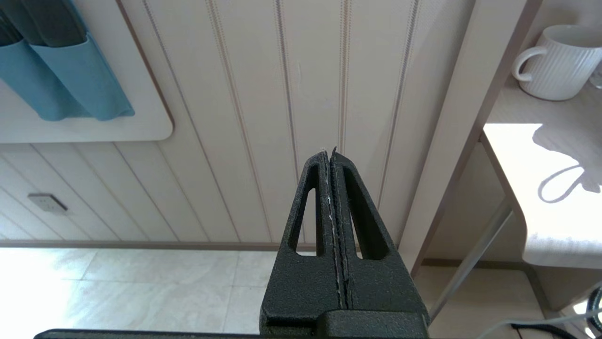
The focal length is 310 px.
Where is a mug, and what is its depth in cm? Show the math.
Location: (559, 61)
Opposite edges: (539, 37), (585, 82)
Apparent size = √((585 − 539)² + (82 − 37)²) = 64 px
True size ≈ 10.6 cm
Distance from the camera = focal length × true size ÷ apparent size = 310 × 10.6 ÷ 64 = 51.3 cm
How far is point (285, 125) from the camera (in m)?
0.753
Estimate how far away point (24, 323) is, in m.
1.103
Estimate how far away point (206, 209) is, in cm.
102.4
